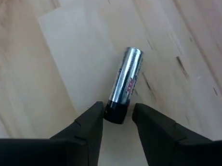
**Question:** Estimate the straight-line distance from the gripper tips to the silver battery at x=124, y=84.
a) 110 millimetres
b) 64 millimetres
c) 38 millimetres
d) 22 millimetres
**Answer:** d

